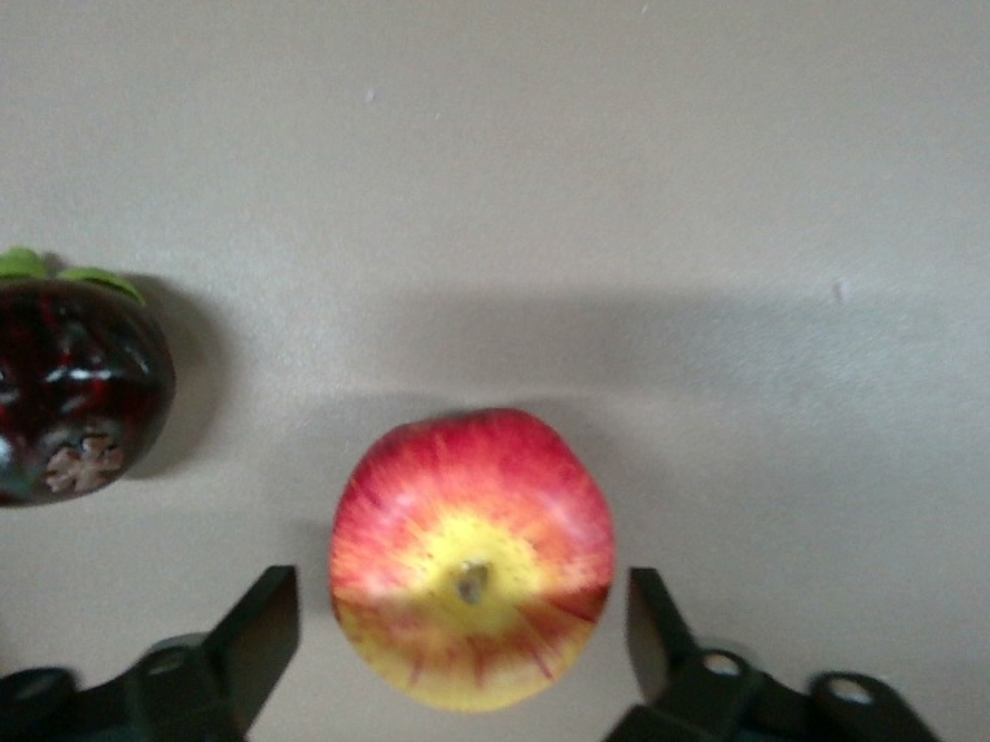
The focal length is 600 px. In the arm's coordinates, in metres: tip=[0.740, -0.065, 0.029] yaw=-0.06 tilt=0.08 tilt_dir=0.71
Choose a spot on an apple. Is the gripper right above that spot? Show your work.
Apple: pixel (474, 554)
Going straight down, the gripper lands at: (462, 604)
Gap right in the image ≈ 0.003 m
Gap up in the image ≈ 0.024 m
Image right, in the arm's axes = (cos(yaw), sin(yaw)) = (cos(-0.06), sin(-0.06)) = (0.998, -0.060)
Image up, in the arm's axes = (-sin(yaw), cos(yaw)) = (0.060, 0.998)
Move = gap right × image right + gap up × image up = 0.003 × (0.998, -0.060) + 0.024 × (0.060, 0.998) = (0.004, 0.024) m
Goal = tip + move = (0.740, -0.065) + (0.004, 0.024) = (0.744, -0.041) m
Length of the move = √(0.004² + 0.024²) = 0.024 m
Lined up (within 0.02 m)? 0.024 ≥ 0.02, so no
